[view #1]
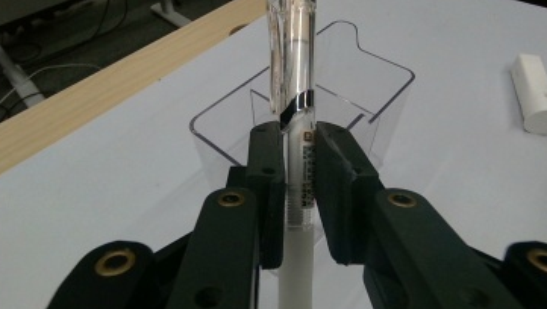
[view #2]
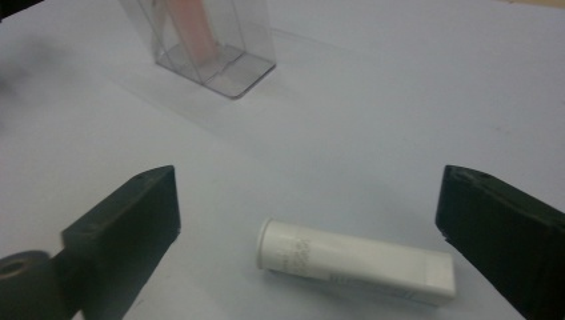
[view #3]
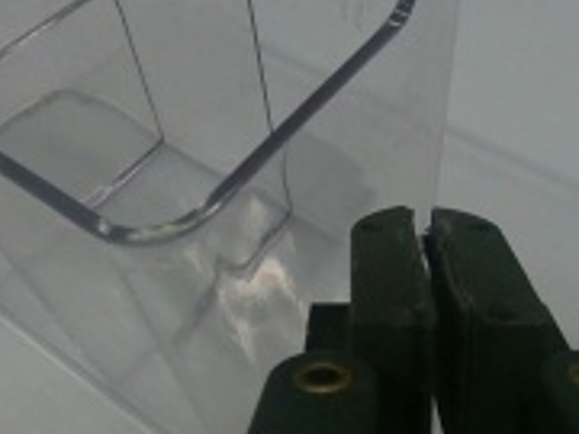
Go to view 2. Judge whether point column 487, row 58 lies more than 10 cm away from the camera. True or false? True
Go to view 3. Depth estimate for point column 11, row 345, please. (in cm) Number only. 16.3
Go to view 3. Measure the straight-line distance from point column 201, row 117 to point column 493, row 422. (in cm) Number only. 14.6
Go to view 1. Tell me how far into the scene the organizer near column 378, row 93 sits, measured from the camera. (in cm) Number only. 22.4
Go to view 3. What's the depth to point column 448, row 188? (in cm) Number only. 17.7
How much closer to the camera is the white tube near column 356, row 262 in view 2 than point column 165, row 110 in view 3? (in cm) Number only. 7.6
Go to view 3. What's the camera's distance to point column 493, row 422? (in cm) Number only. 7.4
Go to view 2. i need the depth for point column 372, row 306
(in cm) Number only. 13.8
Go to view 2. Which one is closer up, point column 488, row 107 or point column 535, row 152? point column 535, row 152
